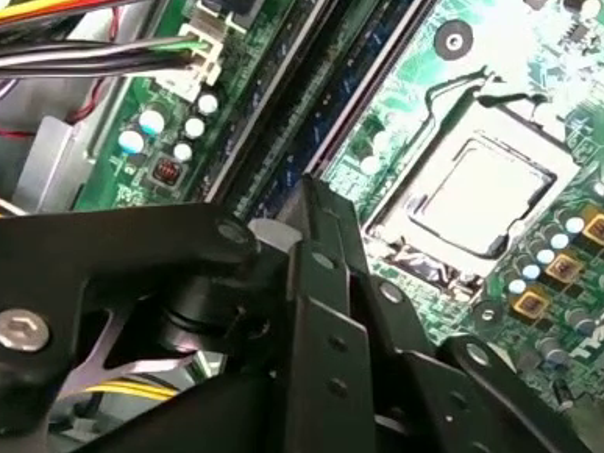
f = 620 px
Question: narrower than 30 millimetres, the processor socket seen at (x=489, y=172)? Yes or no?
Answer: no

